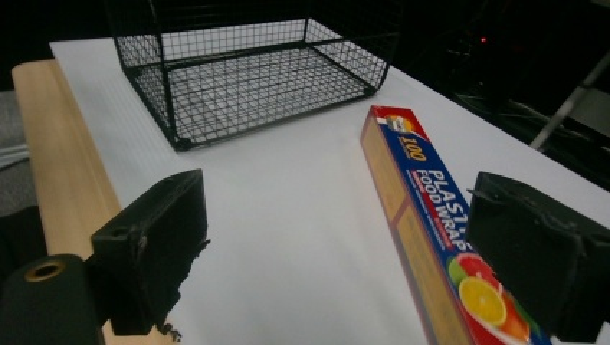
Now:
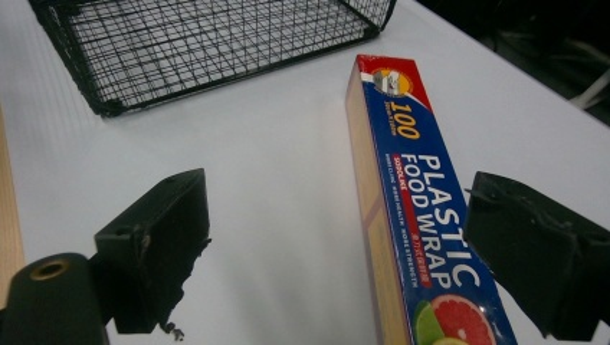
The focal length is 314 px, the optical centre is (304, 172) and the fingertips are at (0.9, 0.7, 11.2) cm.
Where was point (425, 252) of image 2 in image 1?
[445, 229]
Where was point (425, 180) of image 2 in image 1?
[435, 186]
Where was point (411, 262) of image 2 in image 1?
[438, 234]
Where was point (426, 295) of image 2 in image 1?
[451, 253]
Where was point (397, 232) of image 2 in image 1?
[424, 217]
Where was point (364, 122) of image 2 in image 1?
[384, 151]
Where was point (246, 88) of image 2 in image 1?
[283, 131]
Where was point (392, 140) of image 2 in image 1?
[408, 161]
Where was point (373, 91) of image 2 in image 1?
[387, 129]
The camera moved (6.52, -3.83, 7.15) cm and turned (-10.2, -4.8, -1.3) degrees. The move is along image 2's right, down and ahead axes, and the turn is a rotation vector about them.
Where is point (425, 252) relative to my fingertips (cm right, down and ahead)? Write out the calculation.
In image 1: (445, 229)
Lens distortion: small
With the camera's turn undone = (445, 229) rotated by (10.2, 4.8, 1.3) degrees = (474, 177)
Disparity in y = 177 - 252 = -75 px
Pixels from centre = 177 - 172 = 5 px
Depth = (focal length * move down - pixels from centre * move ahead) / disparity = (314 * (-3.83) - 5 * 7.15) / (-75) = (-1202.62 - 35.75) / (-75) = -1238.37 / (-75) = 16.5 cm
Right of the camera = (x - centre x) * depth / focal length = (425 - 304) * 16.5 / 314 = 6.4 cm
Down from the camera = (y - centre y) * depth / focal length = (252 - 172) * 16.5 / 314 = 4.2 cm
From the fingertips = (right, down, depth) - fingertips = (6.4, 4.2, 16.5) - (0.9, 0.7, 11.2) = (5.5, 3.5, 5.3) cm
Between the fingers? no
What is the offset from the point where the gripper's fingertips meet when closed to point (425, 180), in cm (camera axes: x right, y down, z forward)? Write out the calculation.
In image 1: (435, 186)
Lens distortion: small
With the camera's turn undone = (435, 186) rotated by (10.2, 4.8, 1.3) degrees = (469, 133)
Disparity in y = 133 - 180 = -47 px
Pixels from centre = 133 - 172 = -39 px
Depth = (focal length * move down - pixels from centre * move ahead) / disparity = (314 * (-3.83) - (-39) * 7.15) / (-47) = (-1202.62 - (-278.85)) / (-47) = -923.77 / (-47) = 19.7 cm
Right of the camera = (x - centre x) * depth / focal length = (425 - 304) * 19.7 / 314 = 7.6 cm
Down from the camera = (y - centre y) * depth / focal length = (180 - 172) * 19.7 / 314 = 0.5 cm
From the fingertips = (right, down, depth) - fingertips = (7.6, 0.5, 19.7) - (0.9, 0.7, 11.2) = (6.7, -0.2, 8.5) cm
Between the fingers? no
